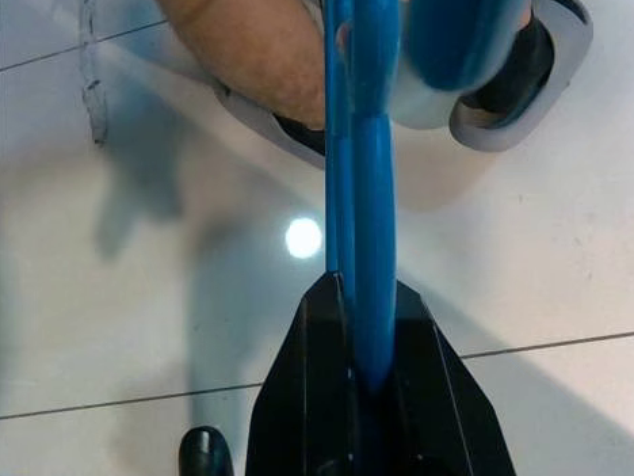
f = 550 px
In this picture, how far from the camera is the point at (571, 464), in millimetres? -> Close to 622mm.
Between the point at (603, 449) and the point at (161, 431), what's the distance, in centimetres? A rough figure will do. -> Around 53cm.
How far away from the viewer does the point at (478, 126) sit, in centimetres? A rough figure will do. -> The camera is 61cm from the point at (478, 126).
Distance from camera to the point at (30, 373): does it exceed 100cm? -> no
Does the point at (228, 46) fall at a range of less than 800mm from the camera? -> yes
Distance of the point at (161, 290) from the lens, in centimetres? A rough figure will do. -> Around 77cm.
